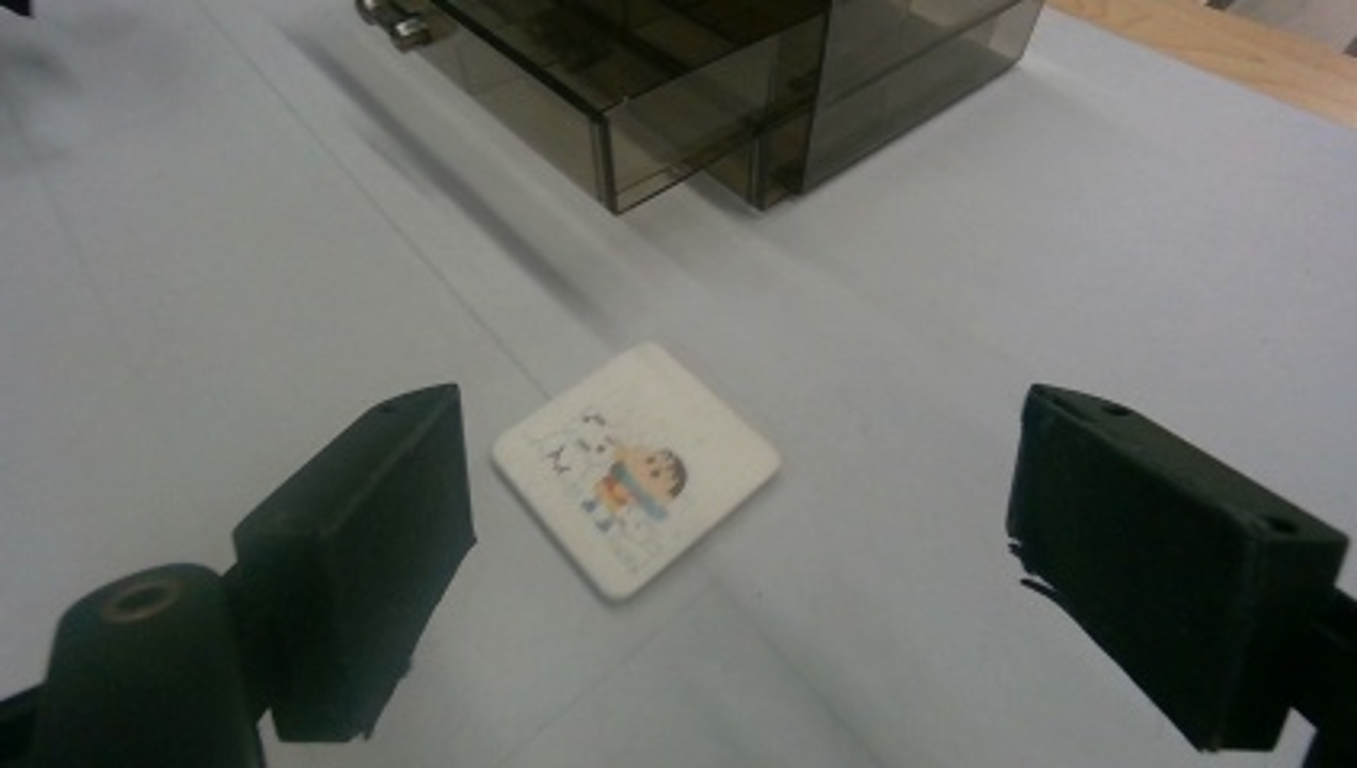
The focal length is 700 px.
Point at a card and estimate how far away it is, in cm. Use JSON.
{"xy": [635, 462], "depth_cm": 18.1}
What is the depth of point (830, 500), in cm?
18.0
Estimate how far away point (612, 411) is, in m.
0.190
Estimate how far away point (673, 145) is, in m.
0.190
